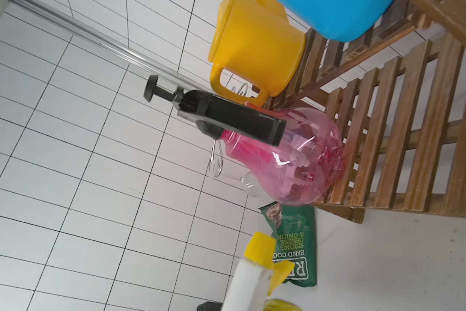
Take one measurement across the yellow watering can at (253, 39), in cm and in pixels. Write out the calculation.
Real size ≈ 12.7 cm
Edge pixels: (212, 68), (287, 17)
Size in pixels = sqrt((287 - 212)^2 + (68 - 17)^2) = 91 px
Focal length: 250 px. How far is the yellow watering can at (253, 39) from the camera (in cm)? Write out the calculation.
Depth = focal length * real size / size in pixels = 250 * 12.7 / 91 = 34.9 cm
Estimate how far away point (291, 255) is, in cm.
65.9
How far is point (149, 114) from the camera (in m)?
0.826
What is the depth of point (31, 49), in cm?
71.9
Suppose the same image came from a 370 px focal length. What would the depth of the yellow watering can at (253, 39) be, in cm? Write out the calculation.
Depth = focal length * real size / size in pixels = 370 * 12.7 / 91 = 51.6 cm
